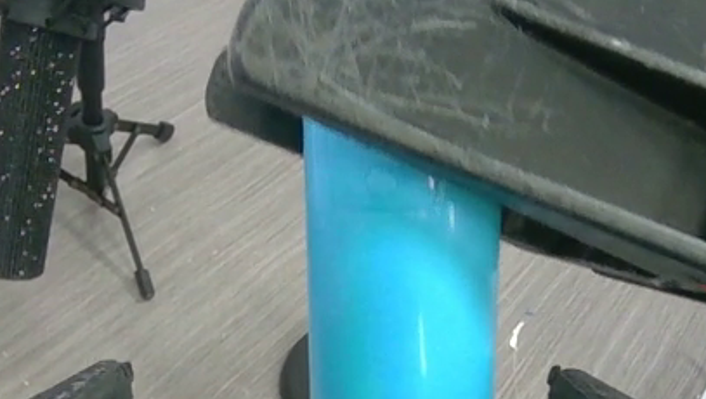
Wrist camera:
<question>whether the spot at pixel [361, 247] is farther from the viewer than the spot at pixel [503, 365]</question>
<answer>no</answer>
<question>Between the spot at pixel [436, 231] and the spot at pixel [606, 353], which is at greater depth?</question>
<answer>spot at pixel [606, 353]</answer>
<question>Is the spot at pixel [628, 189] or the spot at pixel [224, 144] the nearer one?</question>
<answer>spot at pixel [628, 189]</answer>
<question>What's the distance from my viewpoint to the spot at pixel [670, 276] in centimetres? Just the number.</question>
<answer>10.9</answer>
